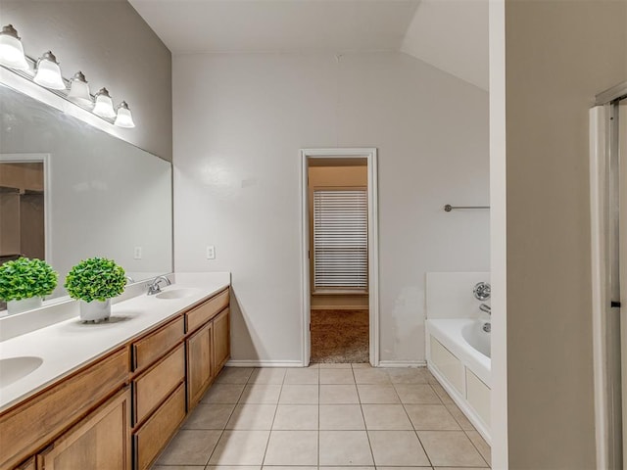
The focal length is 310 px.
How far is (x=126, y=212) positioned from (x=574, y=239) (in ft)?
8.66

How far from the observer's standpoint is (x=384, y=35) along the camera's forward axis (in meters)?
2.71

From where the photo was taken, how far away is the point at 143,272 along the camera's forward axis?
8.29 feet

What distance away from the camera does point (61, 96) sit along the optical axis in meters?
1.72

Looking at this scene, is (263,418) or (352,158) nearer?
(263,418)

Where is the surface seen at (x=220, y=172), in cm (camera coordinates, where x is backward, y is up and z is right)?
(-298, 60, -89)

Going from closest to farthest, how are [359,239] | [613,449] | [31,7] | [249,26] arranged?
1. [613,449]
2. [31,7]
3. [249,26]
4. [359,239]

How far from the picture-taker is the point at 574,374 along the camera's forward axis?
1.04 meters

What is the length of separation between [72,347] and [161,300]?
99cm

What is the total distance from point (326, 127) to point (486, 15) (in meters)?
1.43

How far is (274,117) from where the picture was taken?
2959mm

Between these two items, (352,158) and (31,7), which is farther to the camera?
(352,158)

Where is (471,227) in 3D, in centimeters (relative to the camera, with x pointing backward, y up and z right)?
(-295, 7, 150)

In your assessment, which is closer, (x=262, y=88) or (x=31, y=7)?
(x=31, y=7)

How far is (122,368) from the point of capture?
4.58 feet

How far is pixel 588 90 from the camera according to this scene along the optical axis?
3.40ft

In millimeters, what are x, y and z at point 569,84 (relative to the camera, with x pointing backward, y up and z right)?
(-1041, 503, 857)

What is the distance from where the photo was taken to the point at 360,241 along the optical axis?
5188mm

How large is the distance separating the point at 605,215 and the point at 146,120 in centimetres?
296

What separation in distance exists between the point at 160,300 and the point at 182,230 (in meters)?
0.90

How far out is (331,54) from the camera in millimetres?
2945

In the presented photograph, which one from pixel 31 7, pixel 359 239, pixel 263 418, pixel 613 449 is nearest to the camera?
pixel 613 449

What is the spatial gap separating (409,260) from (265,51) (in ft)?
7.88
